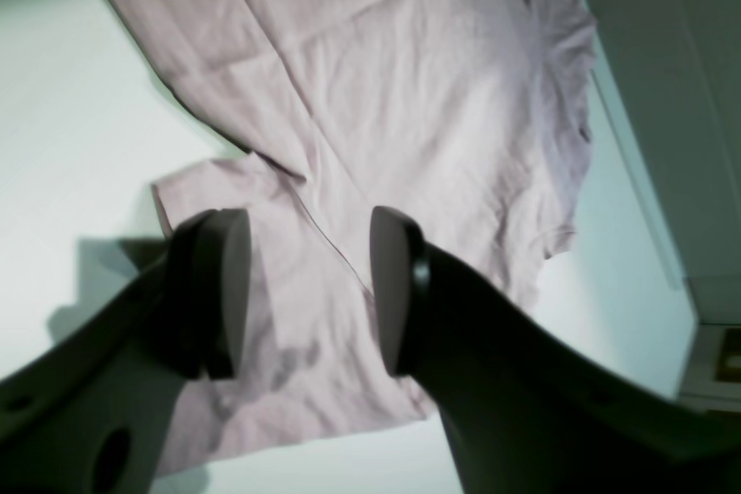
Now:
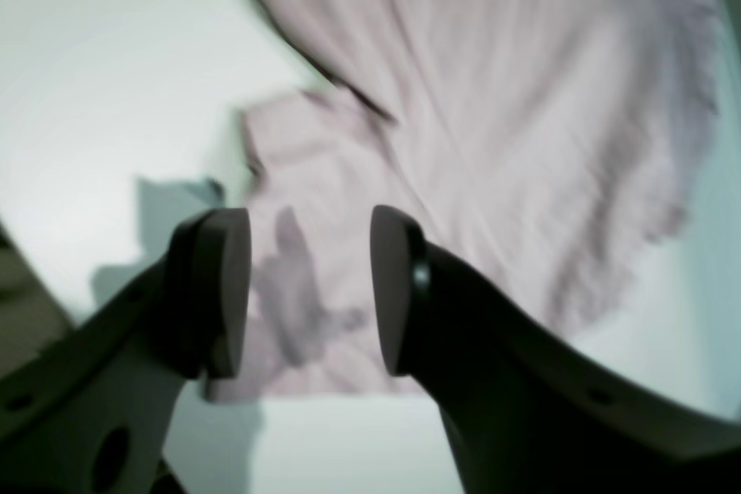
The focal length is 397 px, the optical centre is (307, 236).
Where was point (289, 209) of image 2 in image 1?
hidden
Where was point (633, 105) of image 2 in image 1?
[515, 142]
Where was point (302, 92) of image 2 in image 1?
[212, 161]
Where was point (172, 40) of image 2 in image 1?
[78, 126]
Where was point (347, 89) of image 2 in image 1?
[255, 154]
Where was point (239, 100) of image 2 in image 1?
[151, 177]
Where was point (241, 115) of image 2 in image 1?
[153, 187]
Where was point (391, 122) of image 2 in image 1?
[300, 180]
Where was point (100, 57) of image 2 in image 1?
[3, 148]
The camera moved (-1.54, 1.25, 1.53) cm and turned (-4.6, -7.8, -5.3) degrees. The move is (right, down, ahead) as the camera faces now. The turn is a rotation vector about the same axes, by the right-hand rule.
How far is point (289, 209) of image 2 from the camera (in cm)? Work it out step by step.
Same point in image 1: hidden, so can't triangulate
Depth by eye ≈ 21.6 cm
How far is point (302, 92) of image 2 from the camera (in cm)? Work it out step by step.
Same point in image 1: (212, 161)
Lens distortion: small
With the camera's turn undone = (212, 161) rotated by (4.6, 7.8, 5.3) degrees = (275, 123)
Shift in y = 123 - 92 = 31 px
Pixels from centre = 123 - 236 = -113 px
Depth = (focal length · move down - pixels from centre · move ahead) / shift = (397 · 1.25 - (-113) · 1.53) / 31 = (496.25 - (-172.89)) / 31 = 669.14 / 31 = 21.6 cm
